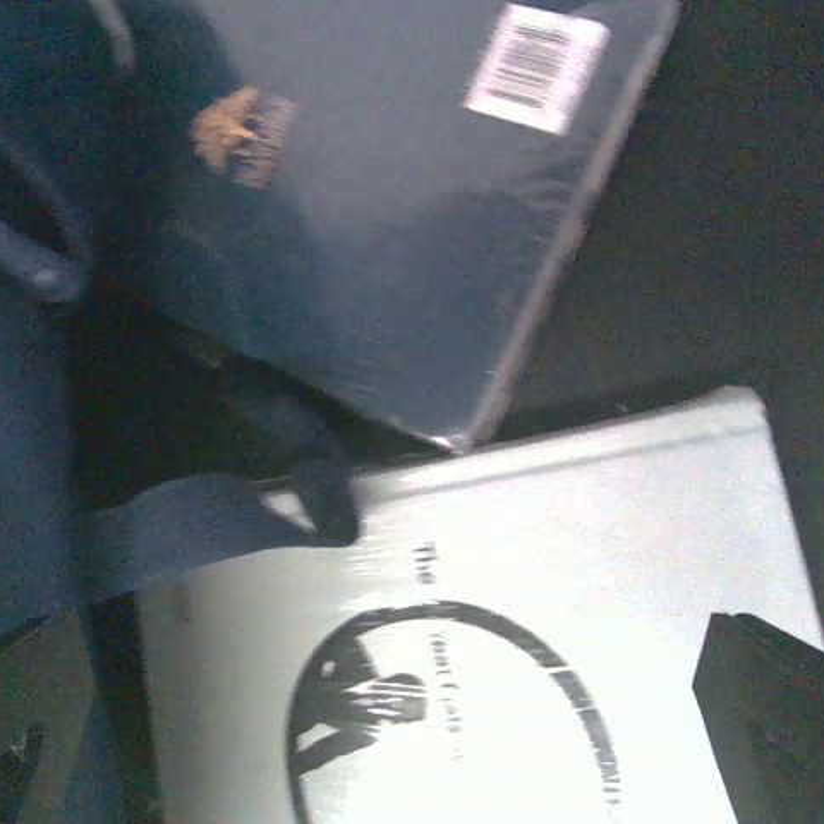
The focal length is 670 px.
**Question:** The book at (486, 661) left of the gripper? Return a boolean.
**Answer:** False

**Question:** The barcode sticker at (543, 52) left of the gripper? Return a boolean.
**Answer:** False

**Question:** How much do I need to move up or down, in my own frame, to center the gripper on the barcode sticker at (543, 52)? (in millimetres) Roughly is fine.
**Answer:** 82 mm up

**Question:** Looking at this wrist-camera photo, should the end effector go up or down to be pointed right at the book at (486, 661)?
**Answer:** Down

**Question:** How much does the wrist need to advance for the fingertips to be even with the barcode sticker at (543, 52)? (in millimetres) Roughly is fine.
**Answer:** About 163 mm

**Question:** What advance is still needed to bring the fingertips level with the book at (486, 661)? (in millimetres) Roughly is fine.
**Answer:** About 77 mm

